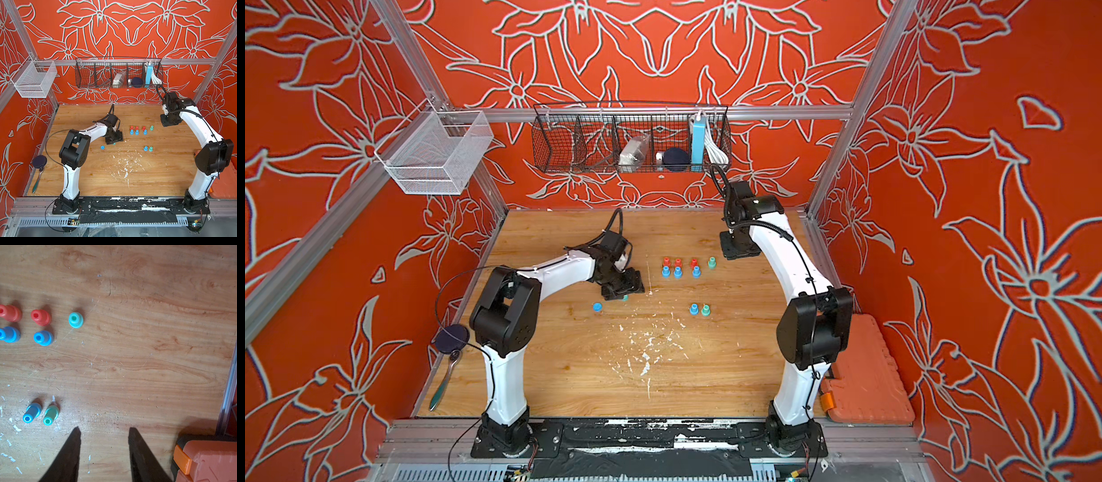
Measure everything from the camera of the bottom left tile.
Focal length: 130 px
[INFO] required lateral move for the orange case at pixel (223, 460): right
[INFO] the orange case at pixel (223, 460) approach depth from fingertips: 90 mm
